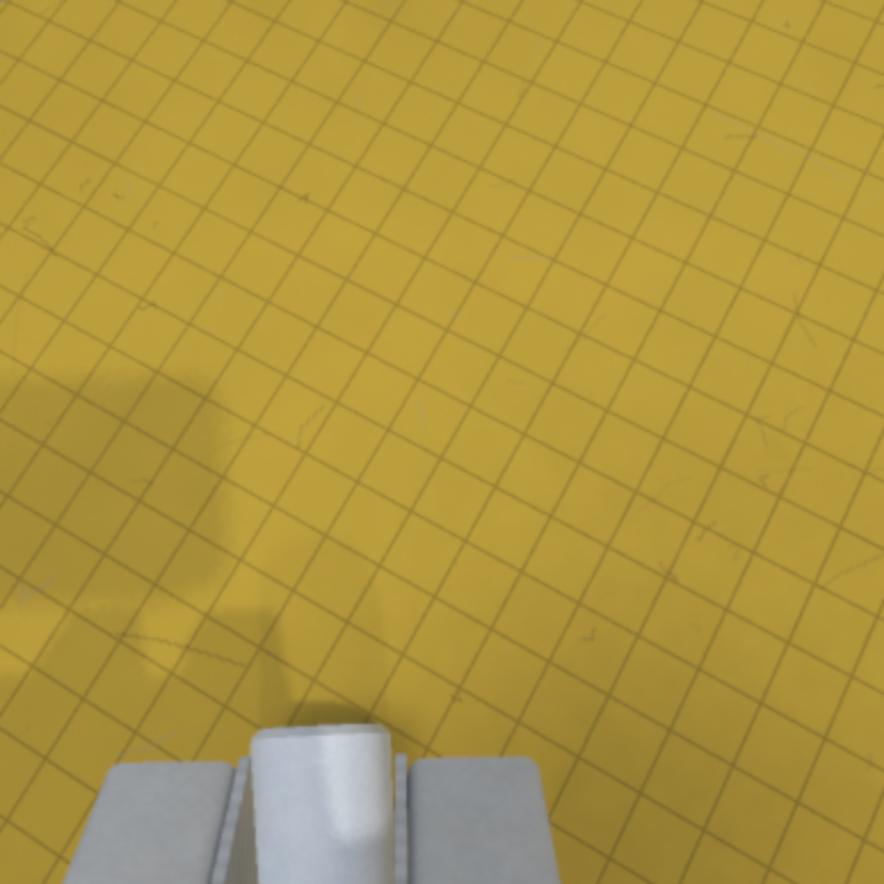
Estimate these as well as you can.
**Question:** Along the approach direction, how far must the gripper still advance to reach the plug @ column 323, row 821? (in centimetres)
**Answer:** About 7.0 cm.

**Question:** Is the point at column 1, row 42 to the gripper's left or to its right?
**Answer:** Left.

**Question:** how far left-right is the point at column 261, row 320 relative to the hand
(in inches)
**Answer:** Left by 0.9 in.

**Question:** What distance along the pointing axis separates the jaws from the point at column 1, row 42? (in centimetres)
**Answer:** About 19.7 cm.

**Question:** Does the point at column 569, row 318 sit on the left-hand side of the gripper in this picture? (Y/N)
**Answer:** N.

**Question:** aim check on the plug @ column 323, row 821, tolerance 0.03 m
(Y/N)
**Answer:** N.

